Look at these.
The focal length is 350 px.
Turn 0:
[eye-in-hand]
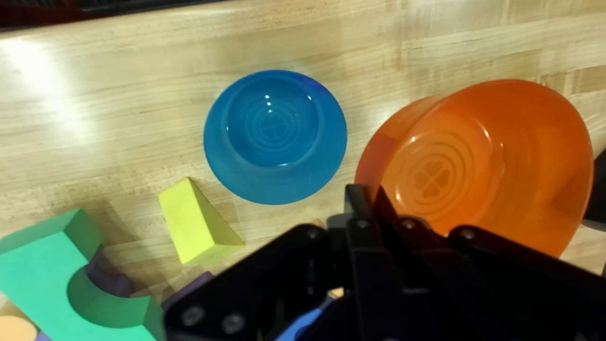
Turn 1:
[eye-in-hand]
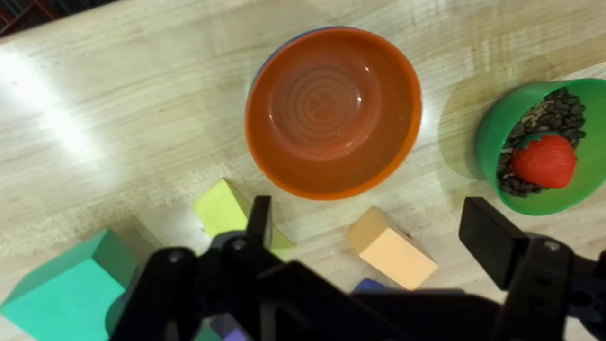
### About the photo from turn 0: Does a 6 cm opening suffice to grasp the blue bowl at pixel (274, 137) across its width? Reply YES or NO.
NO.

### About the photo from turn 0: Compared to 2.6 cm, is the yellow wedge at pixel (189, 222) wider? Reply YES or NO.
YES.

